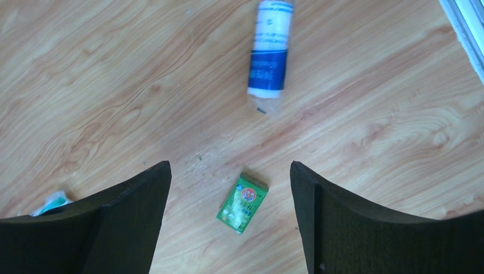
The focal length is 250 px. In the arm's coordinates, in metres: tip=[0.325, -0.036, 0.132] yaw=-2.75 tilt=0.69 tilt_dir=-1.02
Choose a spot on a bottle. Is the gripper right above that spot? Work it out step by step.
Bottle: pixel (274, 11)
Where the gripper would land: (248, 134)
Error right in the picture ≈ 0.024 m
Error up in the picture ≈ 0.111 m
Picture right, in the arm's axes = (cos(yaw), sin(yaw)) = (cos(-2.75), sin(-2.75)) = (-0.924, -0.382)
Picture up, in the arm's axes = (-sin(yaw), cos(yaw)) = (0.382, -0.924)
Move = error right · picture right + error up · picture up = 0.024 · (-0.924, -0.382) + 0.111 · (0.382, -0.924) = (0.020, -0.112) m
Goal = tip + move = (0.325, -0.036) + (0.020, -0.112) = (0.345, -0.148) m
Length of the move = √(0.020² + (-0.112)²) = 0.114 m
Lined up (within 0.02 m)? 0.114 ≥ 0.02, so no
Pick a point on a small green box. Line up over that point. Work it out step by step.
Small green box: pixel (242, 202)
Where the gripper would land: (248, 134)
Error right in the picture ≈ -0.004 m
Error up in the picture ≈ -0.071 m
Picture right, in the arm's axes = (cos(yaw), sin(yaw)) = (cos(-2.75), sin(-2.75)) = (-0.924, -0.382)
Picture up, in the arm's axes = (-sin(yaw), cos(yaw)) = (0.382, -0.924)
Move = error right · picture right + error up · picture up = -0.004 · (-0.924, -0.382) + (-0.071) · (0.382, -0.924) = (-0.023, 0.067) m
Goal = tip + move = (0.325, -0.036) + (-0.023, 0.067) = (0.302, 0.031) m
Length of the move = √((-0.023)² + 0.067²) = 0.071 m
Lined up to begin with (within 0.02 m)? 0.071 ≥ 0.02, so no
